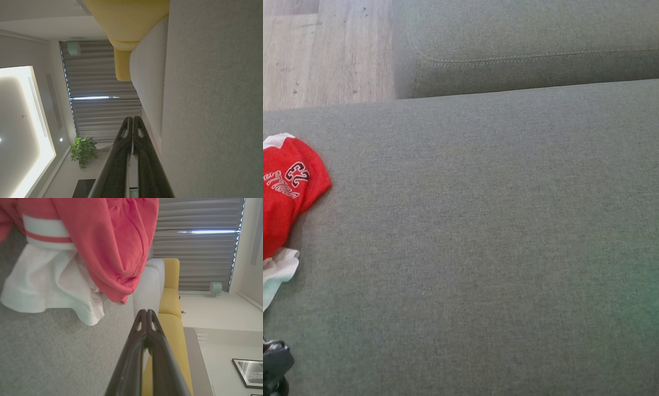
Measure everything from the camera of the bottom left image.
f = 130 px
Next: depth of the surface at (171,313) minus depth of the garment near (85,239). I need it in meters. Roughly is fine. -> Around 1.68 m deeper.
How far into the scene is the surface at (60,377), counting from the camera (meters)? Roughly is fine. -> Around 0.14 m.
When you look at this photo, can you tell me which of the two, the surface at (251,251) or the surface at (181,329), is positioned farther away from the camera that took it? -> The surface at (251,251) sits farther back.
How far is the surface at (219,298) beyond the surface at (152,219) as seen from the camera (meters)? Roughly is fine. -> The surface at (219,298) is 2.78 m farther back.
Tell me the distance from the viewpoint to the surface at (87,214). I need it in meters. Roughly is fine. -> About 0.08 m.
